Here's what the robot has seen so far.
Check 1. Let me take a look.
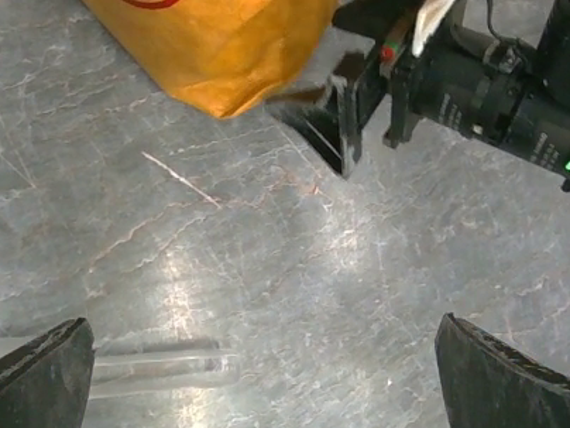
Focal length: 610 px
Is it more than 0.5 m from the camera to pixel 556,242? Yes.
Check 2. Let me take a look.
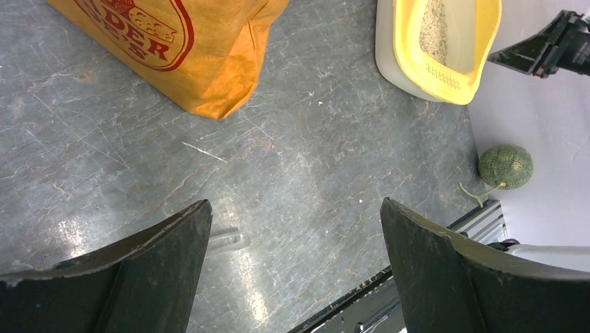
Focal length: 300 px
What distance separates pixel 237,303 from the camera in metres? Approximately 0.444 m.
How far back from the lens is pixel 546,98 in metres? It's roughly 0.719 m from the lens.
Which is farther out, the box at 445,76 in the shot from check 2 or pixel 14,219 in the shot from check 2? The more distant is the box at 445,76 in the shot from check 2.
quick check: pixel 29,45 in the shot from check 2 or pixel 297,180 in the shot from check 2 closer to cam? Pixel 29,45 in the shot from check 2 is closest.
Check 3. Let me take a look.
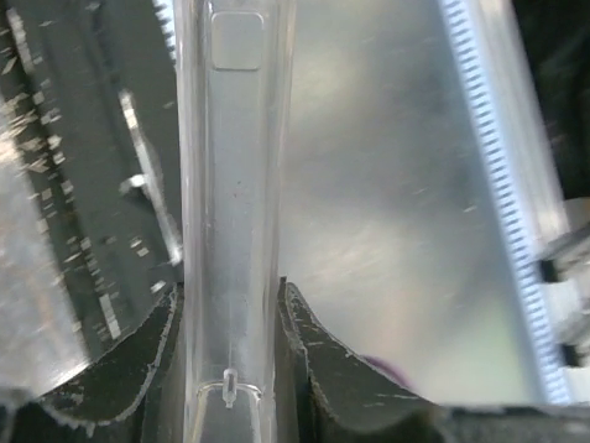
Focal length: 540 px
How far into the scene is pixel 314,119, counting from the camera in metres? 0.498 m.
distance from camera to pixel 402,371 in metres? About 0.531 m.
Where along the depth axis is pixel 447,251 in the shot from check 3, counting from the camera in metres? Depth: 0.587 m.
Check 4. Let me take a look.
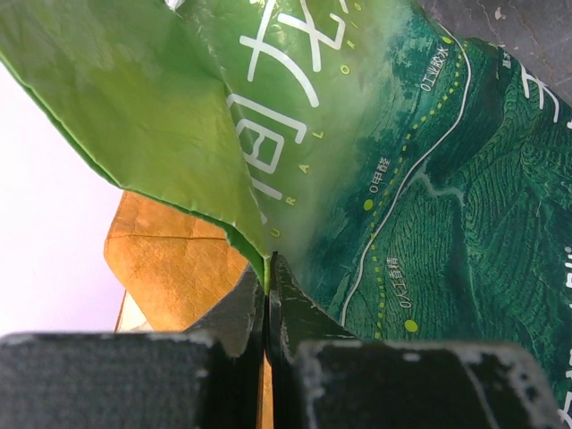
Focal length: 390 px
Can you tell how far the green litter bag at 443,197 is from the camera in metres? 0.181 m.
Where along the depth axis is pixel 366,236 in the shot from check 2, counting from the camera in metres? About 0.589 m from the camera.
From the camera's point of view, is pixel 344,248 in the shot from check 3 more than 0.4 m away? Yes.
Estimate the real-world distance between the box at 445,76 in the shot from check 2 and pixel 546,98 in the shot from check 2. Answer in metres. My estimate is 0.312 m.
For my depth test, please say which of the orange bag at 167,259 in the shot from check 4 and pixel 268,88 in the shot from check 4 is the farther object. the orange bag at 167,259 in the shot from check 4
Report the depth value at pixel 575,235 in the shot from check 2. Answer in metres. Its depth is about 0.749 m.
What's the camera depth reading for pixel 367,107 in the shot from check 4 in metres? 0.158 m, roughly.
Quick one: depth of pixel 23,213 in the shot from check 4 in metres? Approximately 0.457 m.
